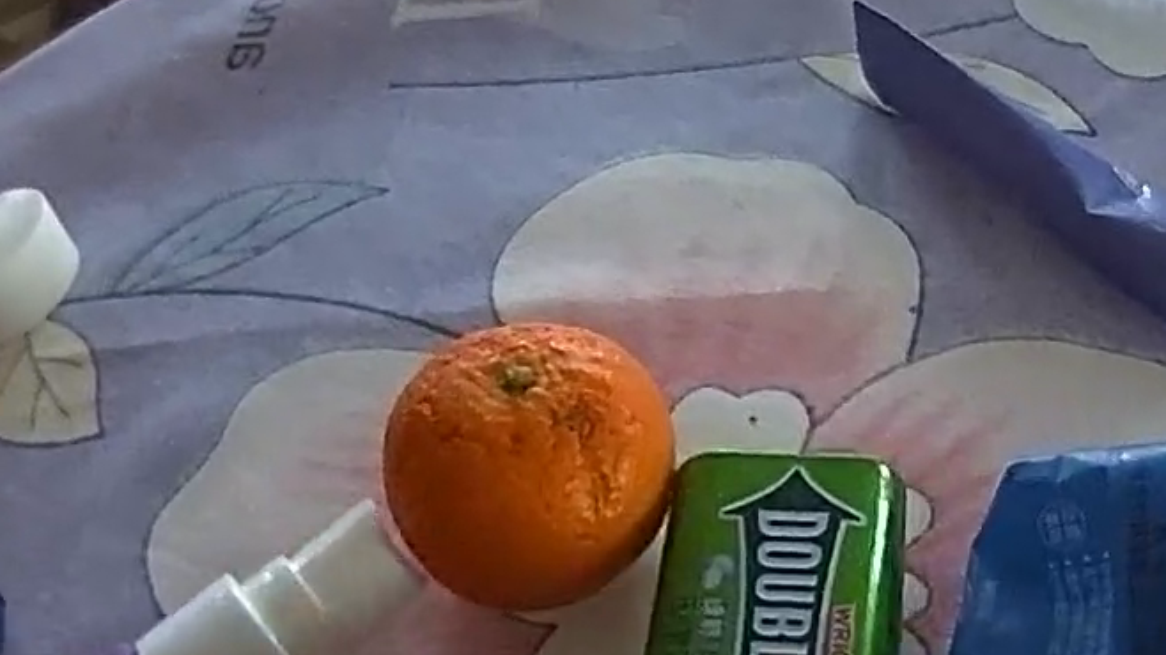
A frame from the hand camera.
Tell me how wide the orange seen at (532, 466) is.

roughly 1.5 inches

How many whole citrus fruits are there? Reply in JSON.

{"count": 1}

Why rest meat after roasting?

To keep it juicy

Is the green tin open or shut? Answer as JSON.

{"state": "shut"}

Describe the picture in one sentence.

An orange sits beside a green tin on a purple floral tablecloth, with blue and purple packaging and white plastic items around it.

